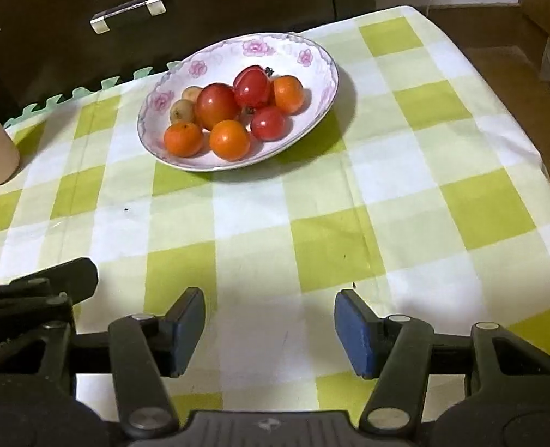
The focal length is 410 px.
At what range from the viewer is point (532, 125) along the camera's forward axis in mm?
666

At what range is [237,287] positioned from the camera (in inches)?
10.80

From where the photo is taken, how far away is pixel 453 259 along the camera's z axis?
248 millimetres

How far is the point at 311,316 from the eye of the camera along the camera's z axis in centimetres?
25.0

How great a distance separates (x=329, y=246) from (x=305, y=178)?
0.064 meters

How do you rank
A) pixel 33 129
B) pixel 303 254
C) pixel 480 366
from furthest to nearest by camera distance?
pixel 33 129 > pixel 303 254 > pixel 480 366

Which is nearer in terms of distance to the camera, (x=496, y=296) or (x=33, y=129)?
(x=496, y=296)

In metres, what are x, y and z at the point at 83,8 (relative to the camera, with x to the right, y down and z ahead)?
(-0.223, -0.248, 0.387)

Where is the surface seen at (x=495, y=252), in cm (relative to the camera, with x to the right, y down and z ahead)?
(14.6, 2.0, 24.1)

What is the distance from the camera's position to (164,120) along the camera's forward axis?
36.8 centimetres

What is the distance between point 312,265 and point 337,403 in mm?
94

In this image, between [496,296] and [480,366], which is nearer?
[480,366]

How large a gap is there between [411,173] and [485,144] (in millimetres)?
70

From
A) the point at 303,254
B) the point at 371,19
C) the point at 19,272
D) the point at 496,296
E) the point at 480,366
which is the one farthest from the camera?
the point at 371,19

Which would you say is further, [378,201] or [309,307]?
[378,201]

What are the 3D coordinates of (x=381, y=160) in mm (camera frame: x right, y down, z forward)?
(83, -48, 306)

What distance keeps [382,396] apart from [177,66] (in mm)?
393

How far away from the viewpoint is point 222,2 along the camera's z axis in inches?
15.87

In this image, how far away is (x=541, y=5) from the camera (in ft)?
2.132

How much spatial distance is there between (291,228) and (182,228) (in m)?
0.087

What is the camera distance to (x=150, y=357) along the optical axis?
7.8cm

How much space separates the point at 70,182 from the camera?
37.3 centimetres

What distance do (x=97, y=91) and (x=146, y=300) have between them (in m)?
0.309
